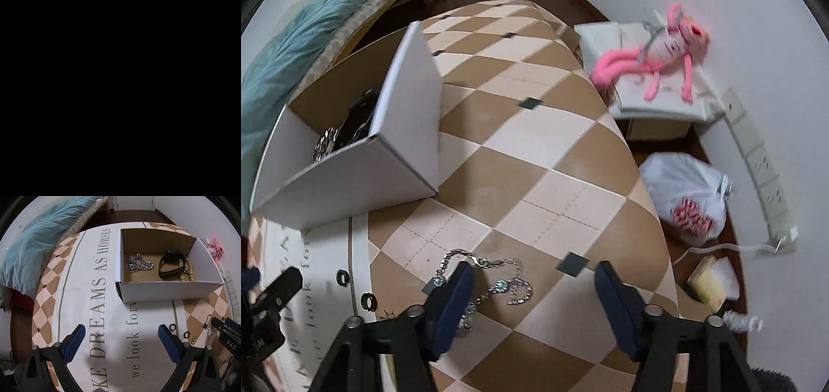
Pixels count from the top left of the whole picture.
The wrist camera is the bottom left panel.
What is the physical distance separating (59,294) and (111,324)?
0.14 meters

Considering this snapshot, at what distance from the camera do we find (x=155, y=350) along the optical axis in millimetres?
124

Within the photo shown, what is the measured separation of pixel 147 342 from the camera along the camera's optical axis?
0.427ft

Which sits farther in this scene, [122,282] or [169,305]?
[169,305]

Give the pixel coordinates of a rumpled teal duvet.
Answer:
(37, 241)

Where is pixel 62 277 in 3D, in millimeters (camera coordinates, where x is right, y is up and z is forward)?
(-149, 54, 195)

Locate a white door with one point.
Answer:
(134, 201)

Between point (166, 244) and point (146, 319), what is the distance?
6.32 inches

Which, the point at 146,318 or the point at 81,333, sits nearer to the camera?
the point at 81,333

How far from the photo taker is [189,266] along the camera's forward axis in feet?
0.54

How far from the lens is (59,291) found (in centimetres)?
18.0

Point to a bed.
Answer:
(93,212)

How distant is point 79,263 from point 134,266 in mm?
136

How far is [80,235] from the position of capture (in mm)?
262

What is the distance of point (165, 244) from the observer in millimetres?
158

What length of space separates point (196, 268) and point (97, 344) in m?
0.26

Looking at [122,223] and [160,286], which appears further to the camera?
[122,223]

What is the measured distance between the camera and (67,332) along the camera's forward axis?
0.15 m

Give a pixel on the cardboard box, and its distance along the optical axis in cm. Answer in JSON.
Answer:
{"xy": [168, 292], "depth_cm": 11.4}

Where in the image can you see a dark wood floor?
(132, 216)

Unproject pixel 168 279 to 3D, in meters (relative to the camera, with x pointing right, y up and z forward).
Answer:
(0.093, 0.037, 0.161)

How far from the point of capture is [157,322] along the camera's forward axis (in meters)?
0.14
